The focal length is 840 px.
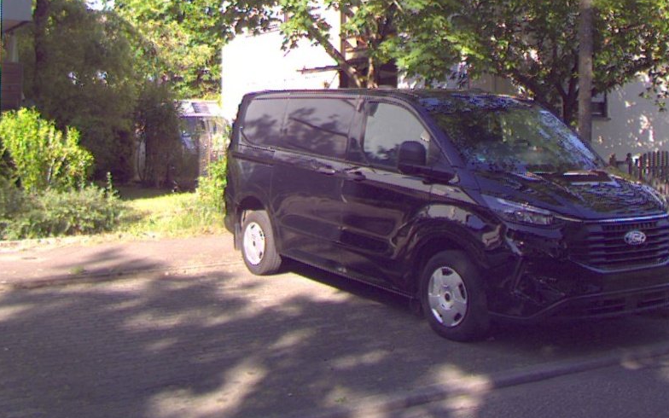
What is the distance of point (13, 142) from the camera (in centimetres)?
1238

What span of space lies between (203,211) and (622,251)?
6542mm

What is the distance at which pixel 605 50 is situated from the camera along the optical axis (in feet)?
57.2

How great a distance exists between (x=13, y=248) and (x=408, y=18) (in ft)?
19.3

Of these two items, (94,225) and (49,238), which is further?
(94,225)

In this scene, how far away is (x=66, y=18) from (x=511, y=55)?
9.85 metres

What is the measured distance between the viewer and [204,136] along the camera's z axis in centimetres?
2093

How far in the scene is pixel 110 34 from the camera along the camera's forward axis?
18938 millimetres

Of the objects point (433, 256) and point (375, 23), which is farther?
point (375, 23)

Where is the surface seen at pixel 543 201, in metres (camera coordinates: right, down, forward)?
(1.50, -0.06, 6.22)

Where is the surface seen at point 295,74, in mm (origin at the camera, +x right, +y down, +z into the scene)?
(-1242, -4004, 25781)

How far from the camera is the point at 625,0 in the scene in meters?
16.7

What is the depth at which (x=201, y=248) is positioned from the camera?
978cm

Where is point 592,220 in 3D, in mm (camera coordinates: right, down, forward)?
(1846, 67, 6253)

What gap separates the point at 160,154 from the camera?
2088 centimetres

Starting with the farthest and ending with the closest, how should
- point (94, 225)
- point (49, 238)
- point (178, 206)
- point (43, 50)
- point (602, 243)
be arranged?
point (43, 50)
point (178, 206)
point (94, 225)
point (49, 238)
point (602, 243)

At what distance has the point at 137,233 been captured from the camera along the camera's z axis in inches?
430

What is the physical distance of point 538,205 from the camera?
625 centimetres

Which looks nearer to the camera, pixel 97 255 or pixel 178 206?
pixel 97 255

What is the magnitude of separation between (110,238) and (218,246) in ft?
4.98

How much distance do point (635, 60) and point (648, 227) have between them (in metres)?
12.3

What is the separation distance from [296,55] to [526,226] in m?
20.3

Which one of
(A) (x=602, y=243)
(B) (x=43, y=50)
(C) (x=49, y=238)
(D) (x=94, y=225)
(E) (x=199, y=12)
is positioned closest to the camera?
(A) (x=602, y=243)
